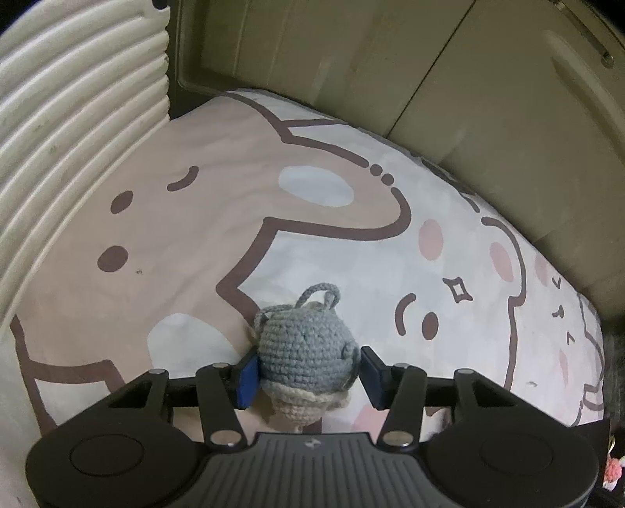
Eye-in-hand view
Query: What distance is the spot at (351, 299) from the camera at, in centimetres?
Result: 20.2
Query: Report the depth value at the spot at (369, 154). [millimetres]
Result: 269
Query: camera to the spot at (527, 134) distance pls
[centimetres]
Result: 21.5
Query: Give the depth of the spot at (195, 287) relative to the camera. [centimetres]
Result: 17.5
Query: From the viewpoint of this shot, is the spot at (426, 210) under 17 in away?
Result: yep
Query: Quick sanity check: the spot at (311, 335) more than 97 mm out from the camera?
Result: yep
